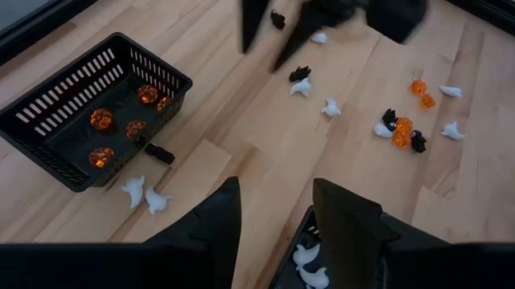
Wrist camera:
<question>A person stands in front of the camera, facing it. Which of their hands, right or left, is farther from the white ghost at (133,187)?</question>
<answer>left</answer>
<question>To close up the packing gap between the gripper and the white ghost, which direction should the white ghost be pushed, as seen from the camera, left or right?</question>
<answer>right</answer>
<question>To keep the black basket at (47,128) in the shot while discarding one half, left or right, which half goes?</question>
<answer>right</answer>
